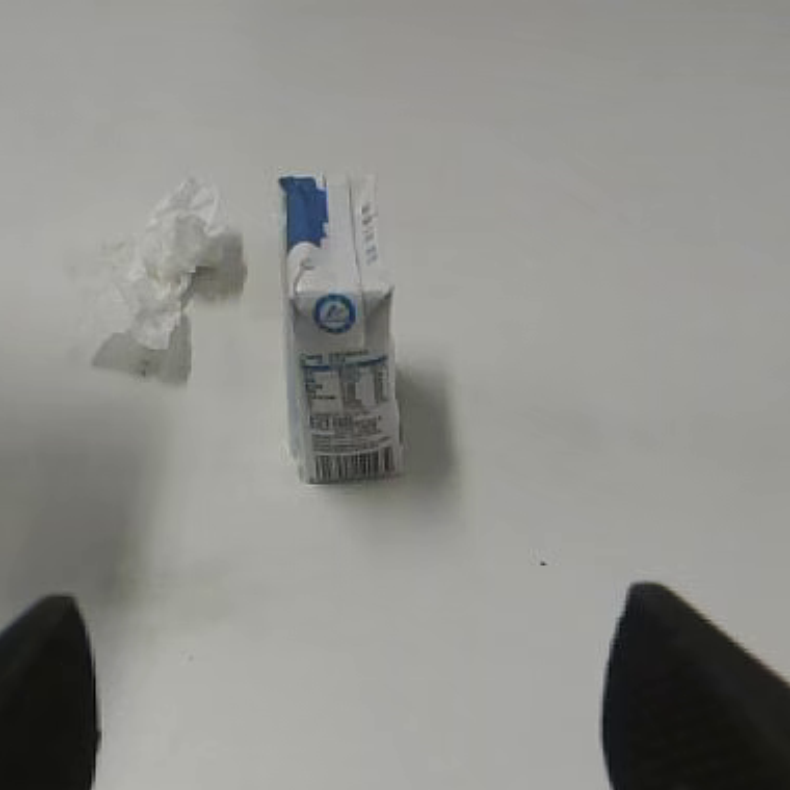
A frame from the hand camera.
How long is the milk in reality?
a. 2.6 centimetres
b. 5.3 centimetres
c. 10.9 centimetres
c
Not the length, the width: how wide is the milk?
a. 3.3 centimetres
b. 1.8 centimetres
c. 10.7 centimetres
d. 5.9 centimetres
a
